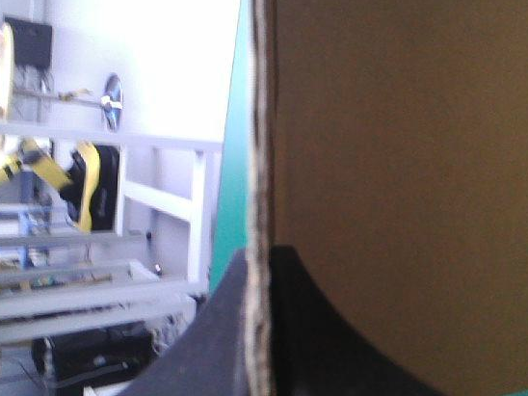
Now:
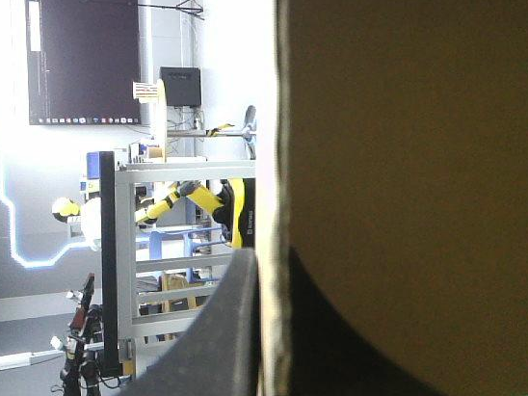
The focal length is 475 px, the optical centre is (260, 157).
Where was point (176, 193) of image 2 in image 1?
[19, 162]
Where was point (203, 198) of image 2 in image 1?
[49, 171]
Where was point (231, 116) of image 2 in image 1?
[87, 83]
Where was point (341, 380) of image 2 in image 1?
on the gripper
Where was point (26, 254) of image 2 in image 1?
out of view
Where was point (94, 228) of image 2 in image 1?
out of view
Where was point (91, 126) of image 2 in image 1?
out of view
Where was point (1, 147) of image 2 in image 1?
out of view
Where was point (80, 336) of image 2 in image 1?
out of view
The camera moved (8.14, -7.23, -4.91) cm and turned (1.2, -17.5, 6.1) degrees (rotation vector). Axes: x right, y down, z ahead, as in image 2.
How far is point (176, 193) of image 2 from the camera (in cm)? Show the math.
In image 1: (19, 162)
Lens distortion: small
Without the rotation = (19, 162) rotated by (-1.2, 17.5, -6.1) degrees = (183, 187)
Shift in x = 183 - 176 = 7 px, too small to triangulate
Estimated depth: about 411.4 cm
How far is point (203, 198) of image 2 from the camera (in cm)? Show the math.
In image 1: (49, 171)
Lens distortion: small
Without the rotation = (49, 171) rotated by (-1.2, 17.5, -6.1) degrees = (209, 193)
Shift in x = 209 - 203 = 6 px, too small to triangulate
Estimated depth: about 437.7 cm
